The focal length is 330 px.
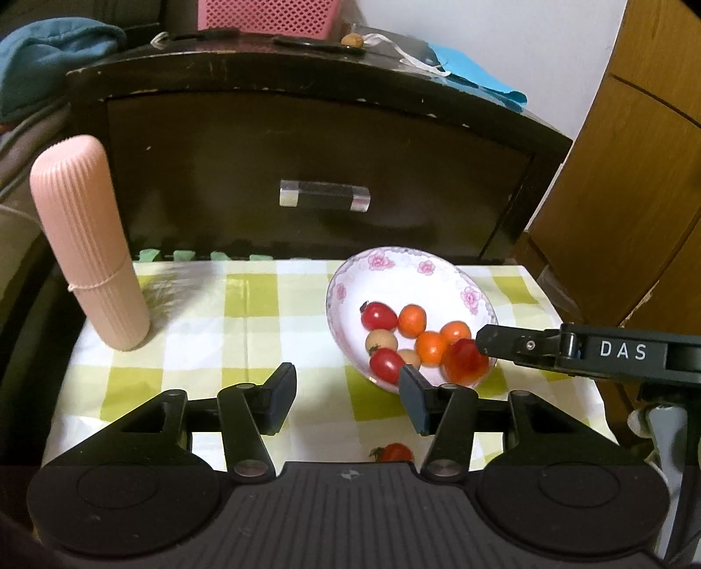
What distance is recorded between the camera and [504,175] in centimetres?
32.8

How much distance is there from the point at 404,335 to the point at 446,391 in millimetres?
209

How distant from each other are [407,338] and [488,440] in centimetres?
12.9

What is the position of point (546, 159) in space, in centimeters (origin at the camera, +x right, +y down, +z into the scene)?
(23.2, -15.9, 31.0)

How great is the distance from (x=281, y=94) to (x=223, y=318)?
0.212m

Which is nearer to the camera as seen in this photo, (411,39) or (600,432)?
(600,432)

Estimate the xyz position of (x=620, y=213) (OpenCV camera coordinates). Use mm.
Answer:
(668, -202, 581)

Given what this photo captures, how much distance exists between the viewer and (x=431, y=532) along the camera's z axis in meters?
0.043

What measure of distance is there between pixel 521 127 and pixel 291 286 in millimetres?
302

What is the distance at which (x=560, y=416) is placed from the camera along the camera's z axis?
0.243 feet

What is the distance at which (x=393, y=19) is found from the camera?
0.475m

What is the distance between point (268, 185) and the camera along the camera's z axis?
1.003 feet

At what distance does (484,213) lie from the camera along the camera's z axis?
367 millimetres

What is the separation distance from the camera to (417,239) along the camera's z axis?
385 mm

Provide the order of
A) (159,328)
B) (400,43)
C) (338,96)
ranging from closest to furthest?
1. (338,96)
2. (159,328)
3. (400,43)

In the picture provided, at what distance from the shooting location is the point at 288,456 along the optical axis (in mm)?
230

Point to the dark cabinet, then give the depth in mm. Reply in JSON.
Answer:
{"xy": [306, 145], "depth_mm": 280}

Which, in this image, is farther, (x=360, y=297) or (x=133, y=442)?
(x=360, y=297)
